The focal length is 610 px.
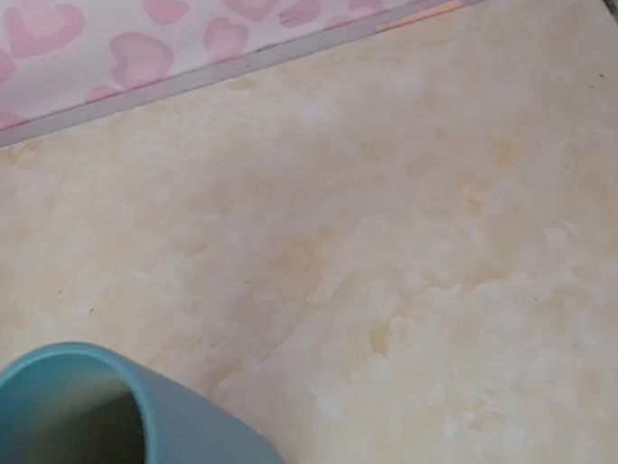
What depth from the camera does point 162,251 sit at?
453mm

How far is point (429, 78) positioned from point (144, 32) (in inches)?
9.43

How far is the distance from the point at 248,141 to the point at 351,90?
0.299ft

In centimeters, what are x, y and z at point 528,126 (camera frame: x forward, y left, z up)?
(46.5, -15.8, 7.2)

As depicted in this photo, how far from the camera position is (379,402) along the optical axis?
38.8 centimetres

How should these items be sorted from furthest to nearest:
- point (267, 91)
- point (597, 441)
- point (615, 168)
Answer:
point (267, 91) > point (615, 168) > point (597, 441)

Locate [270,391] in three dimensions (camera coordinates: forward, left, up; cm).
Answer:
(39.8, 2.7, -9.8)

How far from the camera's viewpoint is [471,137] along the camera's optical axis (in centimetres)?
46.5

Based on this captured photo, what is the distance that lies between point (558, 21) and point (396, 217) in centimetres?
20.9

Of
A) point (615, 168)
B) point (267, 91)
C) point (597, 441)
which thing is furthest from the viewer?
point (267, 91)

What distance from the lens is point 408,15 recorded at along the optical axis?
0.538 metres

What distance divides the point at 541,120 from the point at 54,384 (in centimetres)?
38.7

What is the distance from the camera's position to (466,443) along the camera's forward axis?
0.372 m

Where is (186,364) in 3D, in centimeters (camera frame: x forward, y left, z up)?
(41.2, 8.6, -8.6)

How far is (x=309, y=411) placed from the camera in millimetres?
389

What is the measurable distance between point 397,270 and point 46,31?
33.4 centimetres

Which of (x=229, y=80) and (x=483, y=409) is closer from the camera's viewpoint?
(x=483, y=409)

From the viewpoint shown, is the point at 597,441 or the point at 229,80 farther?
the point at 229,80

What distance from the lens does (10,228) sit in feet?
1.572

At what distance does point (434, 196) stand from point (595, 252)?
0.109 meters

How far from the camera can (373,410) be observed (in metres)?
0.386

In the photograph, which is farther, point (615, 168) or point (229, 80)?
point (229, 80)

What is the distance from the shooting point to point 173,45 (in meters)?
0.525
